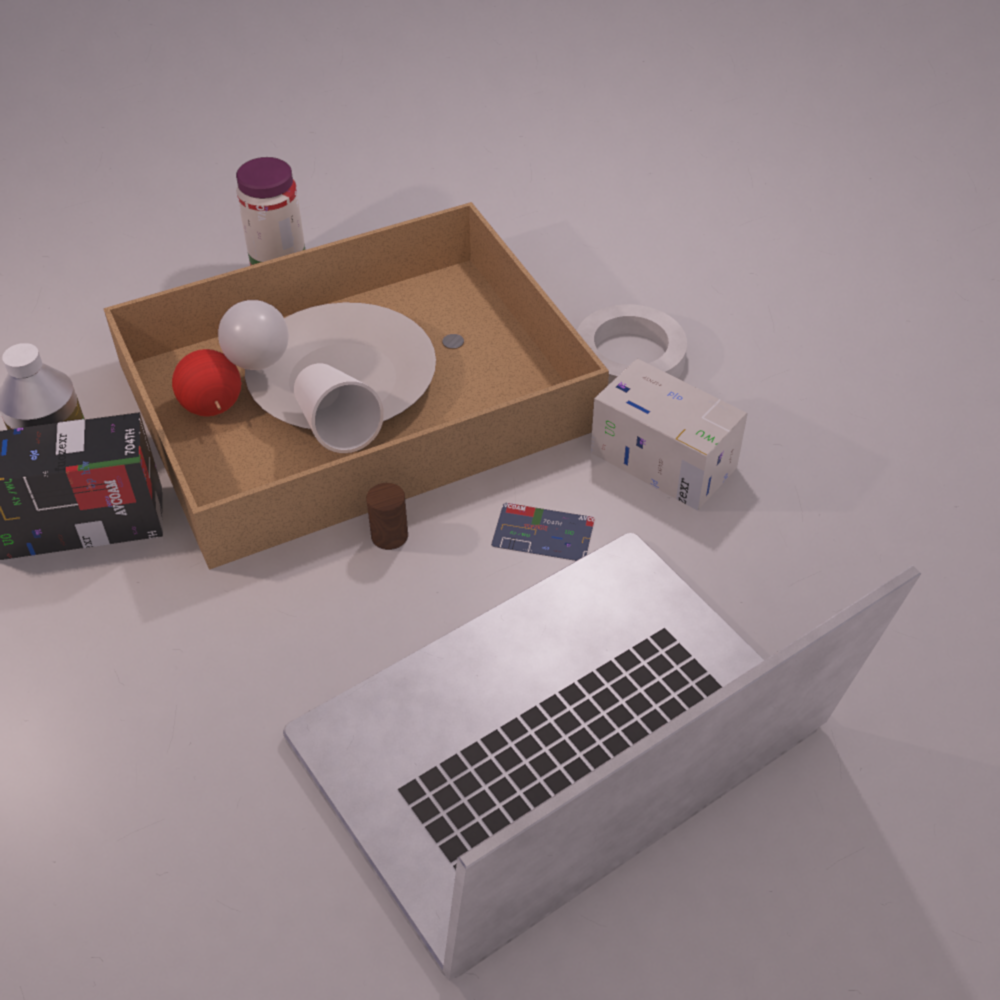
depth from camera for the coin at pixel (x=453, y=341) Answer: Approximately 1.32m
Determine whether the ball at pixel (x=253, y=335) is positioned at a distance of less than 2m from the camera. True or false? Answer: True
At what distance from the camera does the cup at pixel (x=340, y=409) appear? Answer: Approximately 1.22m
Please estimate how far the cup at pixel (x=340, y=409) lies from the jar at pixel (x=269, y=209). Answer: Approximately 0.23m
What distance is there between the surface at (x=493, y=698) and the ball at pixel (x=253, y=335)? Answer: Approximately 0.42m
